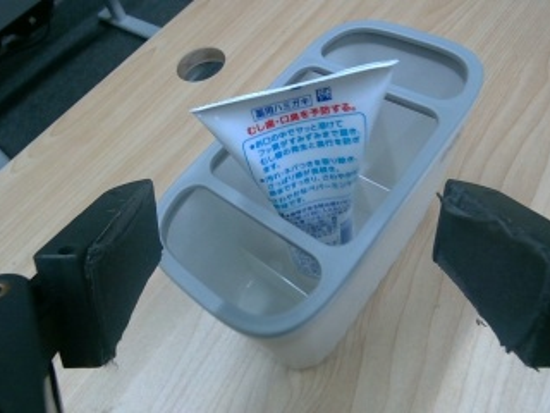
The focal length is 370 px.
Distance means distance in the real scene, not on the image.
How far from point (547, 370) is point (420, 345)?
0.203ft

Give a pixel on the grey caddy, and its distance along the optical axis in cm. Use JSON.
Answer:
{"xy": [284, 331], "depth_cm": 11.3}

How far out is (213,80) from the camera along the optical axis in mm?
352

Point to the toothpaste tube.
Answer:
[305, 162]

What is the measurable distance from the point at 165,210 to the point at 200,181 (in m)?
0.018

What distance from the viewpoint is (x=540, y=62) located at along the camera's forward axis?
298mm

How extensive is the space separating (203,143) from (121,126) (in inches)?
3.47

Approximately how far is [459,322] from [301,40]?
0.281m

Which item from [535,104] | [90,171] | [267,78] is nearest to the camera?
[535,104]

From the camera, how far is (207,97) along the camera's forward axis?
34.2 cm

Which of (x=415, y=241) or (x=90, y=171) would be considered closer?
(x=415, y=241)

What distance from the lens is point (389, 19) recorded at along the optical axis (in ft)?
1.160

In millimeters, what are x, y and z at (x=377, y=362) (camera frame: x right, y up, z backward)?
(57, -87, -208)

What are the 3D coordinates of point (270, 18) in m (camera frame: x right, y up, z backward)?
(-0.005, 0.195, -0.385)

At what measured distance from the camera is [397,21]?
350 mm

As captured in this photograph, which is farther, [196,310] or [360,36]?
[196,310]

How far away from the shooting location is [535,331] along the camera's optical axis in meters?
0.071

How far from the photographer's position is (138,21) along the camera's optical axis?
1.561 meters

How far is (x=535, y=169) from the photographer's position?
253 mm
